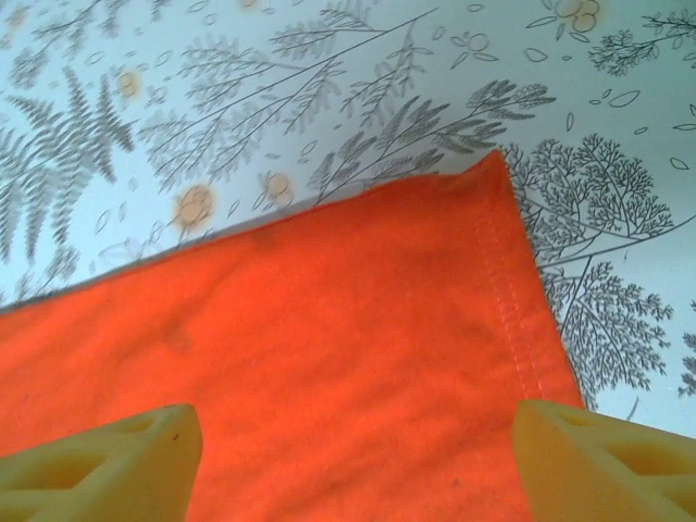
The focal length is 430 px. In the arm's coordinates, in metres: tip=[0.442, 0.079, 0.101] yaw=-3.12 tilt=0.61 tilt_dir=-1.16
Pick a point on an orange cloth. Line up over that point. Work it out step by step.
Orange cloth: pixel (356, 343)
Where the gripper would land: (409, 370)
Gap right in the picture ≈ -0.022 m
Gap up in the picture ≈ 0.011 m
Picture right, in the arm's axes = (cos(yaw), sin(yaw)) = (cos(-3.12), sin(-3.12)) = (-1.000, -0.022)
Picture up, in the arm's axes = (-sin(yaw), cos(yaw)) = (0.022, -1.000)
Move = gap right * picture right + gap up * picture up = -0.022 * (-1.000, -0.022) + 0.011 * (0.022, -1.000) = (0.022, -0.011) m
Target = tip + move = (0.442, 0.079) + (0.022, -0.011) = (0.464, 0.068) m
Length of the move = sqrt(0.022^2 + (-0.011)^2) = 0.025 m
Lined up already (within 0.02 m)? 0.025 >= 0.02, so no
